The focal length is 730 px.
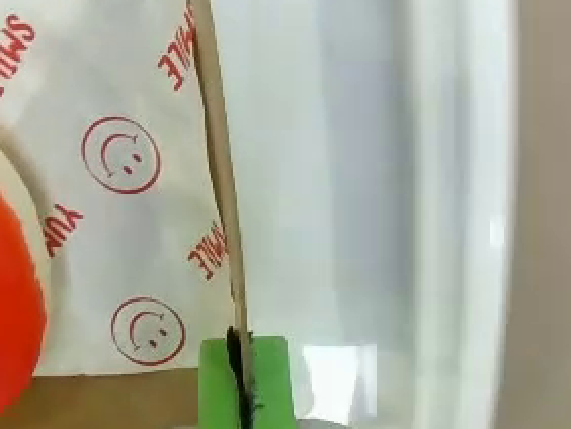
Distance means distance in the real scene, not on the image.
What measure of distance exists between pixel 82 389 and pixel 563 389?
134 millimetres

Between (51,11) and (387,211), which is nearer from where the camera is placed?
(51,11)

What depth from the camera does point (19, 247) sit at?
0.140 m

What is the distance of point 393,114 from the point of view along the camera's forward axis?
15.1 cm

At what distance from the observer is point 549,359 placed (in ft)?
0.637

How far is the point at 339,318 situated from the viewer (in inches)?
6.75

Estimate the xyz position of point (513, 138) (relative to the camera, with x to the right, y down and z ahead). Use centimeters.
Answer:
(5.3, -1.7, 16.5)

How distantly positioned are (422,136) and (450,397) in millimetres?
67

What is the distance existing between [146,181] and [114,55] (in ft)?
0.093

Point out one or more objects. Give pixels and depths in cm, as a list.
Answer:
- brown cardboard tray [201, 41]: 13.7 cm

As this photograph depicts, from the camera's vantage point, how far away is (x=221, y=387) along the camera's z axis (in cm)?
13.0

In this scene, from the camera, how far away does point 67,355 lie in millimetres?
175

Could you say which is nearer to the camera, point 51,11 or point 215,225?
point 51,11

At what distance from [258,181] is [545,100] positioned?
69mm

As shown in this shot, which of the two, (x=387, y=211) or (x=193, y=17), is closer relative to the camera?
(x=193, y=17)

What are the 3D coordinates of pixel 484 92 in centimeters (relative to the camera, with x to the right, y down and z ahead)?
(3.9, -2.3, 13.9)

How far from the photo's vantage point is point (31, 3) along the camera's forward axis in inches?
5.45

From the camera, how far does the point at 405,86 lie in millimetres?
148
